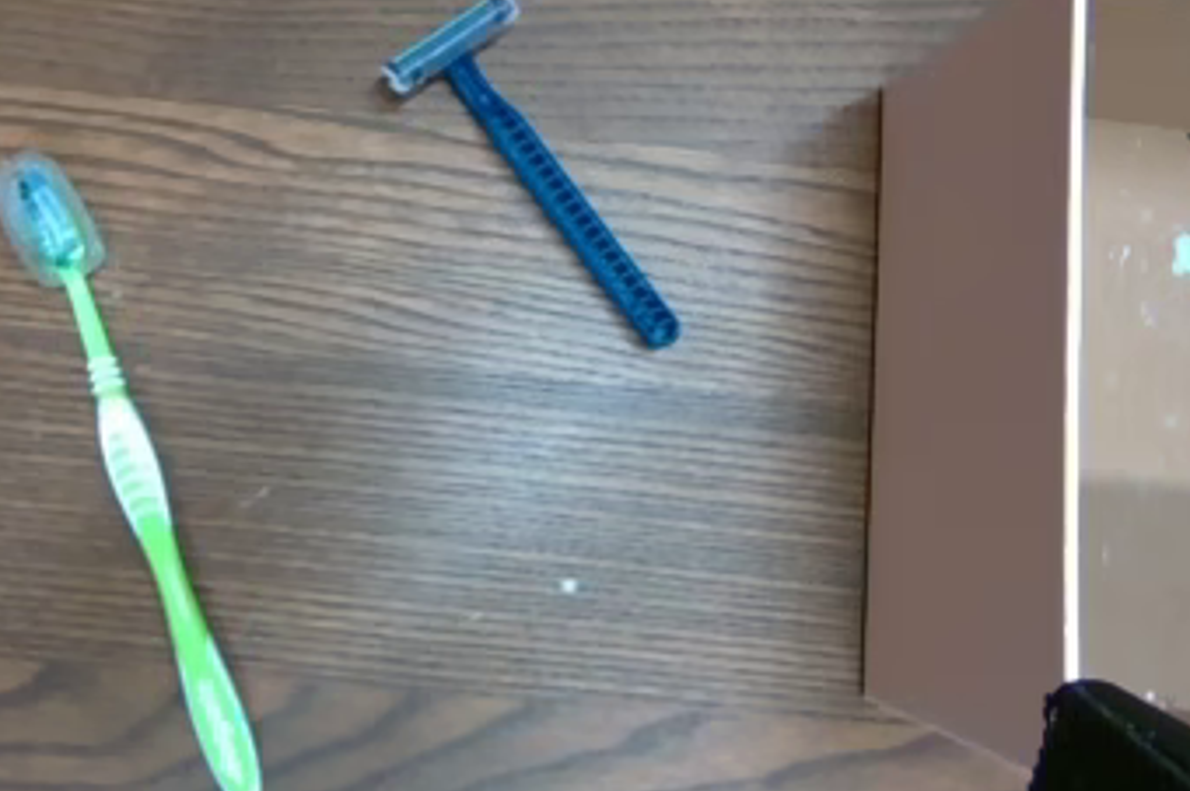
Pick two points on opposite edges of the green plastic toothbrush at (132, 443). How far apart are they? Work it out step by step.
Real size ≈ 18.2 cm
Edges: (23, 154), (262, 786)
Apparent size = √((262 - 23)² + (786 - 154)²) = 676 px
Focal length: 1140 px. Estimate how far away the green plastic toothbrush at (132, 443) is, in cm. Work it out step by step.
Depth = focal length × real size / apparent size = 1140 × 18.2 / 676 = 30.7 cm
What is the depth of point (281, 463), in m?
0.32
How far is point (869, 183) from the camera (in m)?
0.35
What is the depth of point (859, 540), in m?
0.33
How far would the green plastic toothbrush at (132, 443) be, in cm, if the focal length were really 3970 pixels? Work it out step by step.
Depth = focal length × real size / apparent size = 3970 × 18.2 / 676 = 106.9 cm
